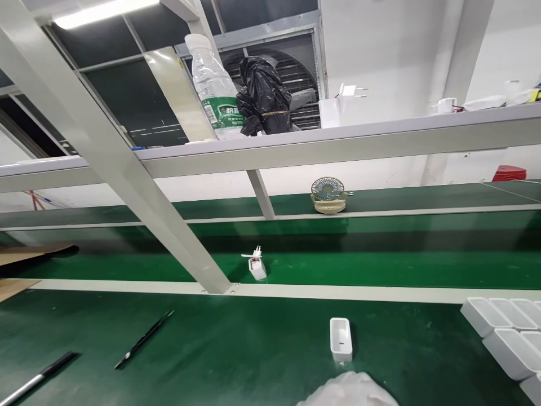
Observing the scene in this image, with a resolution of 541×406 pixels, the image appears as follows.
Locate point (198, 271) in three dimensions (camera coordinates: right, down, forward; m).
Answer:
(-0.159, 0.210, 0.449)

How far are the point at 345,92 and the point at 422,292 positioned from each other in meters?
0.546

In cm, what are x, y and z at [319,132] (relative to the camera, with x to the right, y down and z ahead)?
(6.2, -11.9, 21.8)

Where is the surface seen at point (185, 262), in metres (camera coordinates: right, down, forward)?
(-0.178, 0.169, 0.428)

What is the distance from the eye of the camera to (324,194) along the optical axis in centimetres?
79.8

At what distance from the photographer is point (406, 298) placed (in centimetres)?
32.9

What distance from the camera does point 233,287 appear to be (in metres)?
0.504

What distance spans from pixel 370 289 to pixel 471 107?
1.684 ft

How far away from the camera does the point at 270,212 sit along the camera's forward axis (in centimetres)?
85.6

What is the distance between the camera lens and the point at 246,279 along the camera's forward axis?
1.738ft

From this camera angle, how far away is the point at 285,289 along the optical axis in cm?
45.8

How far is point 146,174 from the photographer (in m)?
0.344

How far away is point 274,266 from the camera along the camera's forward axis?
54.8 centimetres

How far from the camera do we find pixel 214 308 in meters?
0.457
